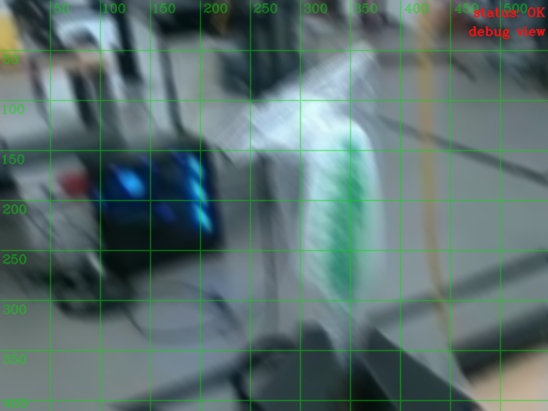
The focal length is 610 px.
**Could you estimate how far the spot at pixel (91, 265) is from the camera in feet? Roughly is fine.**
The camera is separated from the spot at pixel (91, 265) by 8 ft.

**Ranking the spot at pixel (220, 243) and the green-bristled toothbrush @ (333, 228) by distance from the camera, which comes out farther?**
Out of the spot at pixel (220, 243) and the green-bristled toothbrush @ (333, 228), the one further from the camera is the spot at pixel (220, 243).

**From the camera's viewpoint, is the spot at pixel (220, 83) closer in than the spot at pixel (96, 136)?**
No.

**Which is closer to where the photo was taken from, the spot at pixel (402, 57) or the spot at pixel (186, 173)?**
Looking at the spot at pixel (402, 57) and the spot at pixel (186, 173), what sits nearer the lens is the spot at pixel (186, 173).

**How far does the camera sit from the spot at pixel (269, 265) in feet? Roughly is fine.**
In this image, the depth of the spot at pixel (269, 265) is roughly 8 ft.

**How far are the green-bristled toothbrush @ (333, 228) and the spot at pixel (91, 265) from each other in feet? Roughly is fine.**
The straight-line distance between the green-bristled toothbrush @ (333, 228) and the spot at pixel (91, 265) is 8 ft.

